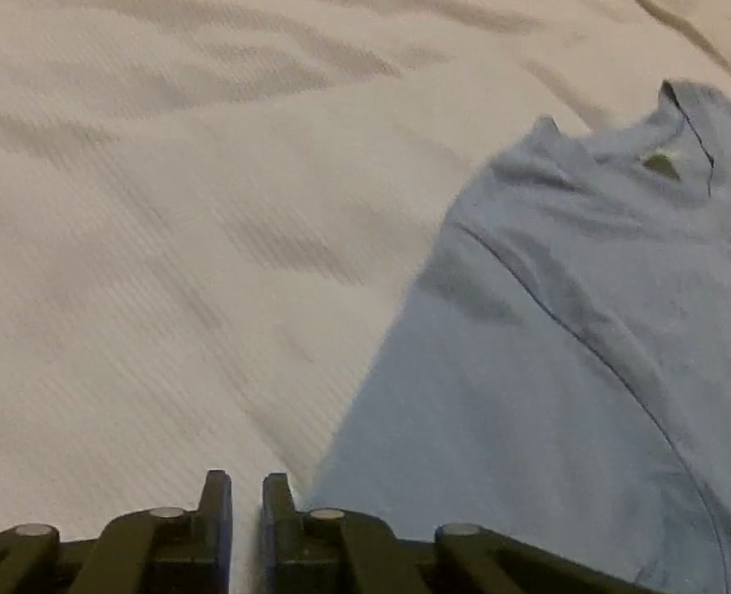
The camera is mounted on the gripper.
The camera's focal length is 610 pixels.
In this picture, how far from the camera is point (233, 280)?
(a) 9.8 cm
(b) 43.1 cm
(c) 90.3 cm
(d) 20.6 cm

(d) 20.6 cm

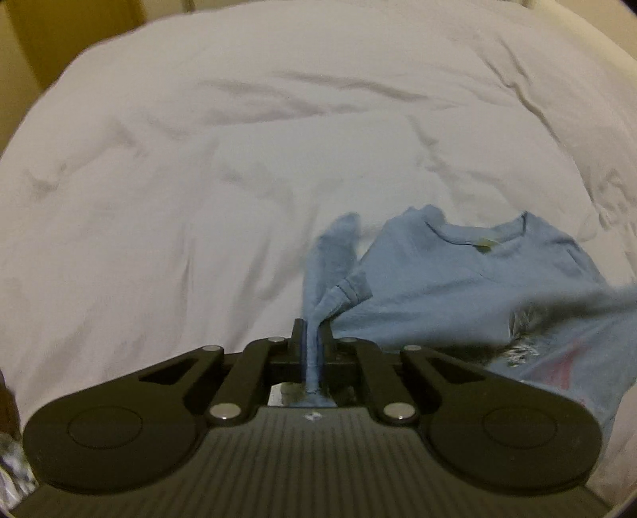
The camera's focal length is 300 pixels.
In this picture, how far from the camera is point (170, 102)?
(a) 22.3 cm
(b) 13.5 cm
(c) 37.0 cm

(c) 37.0 cm

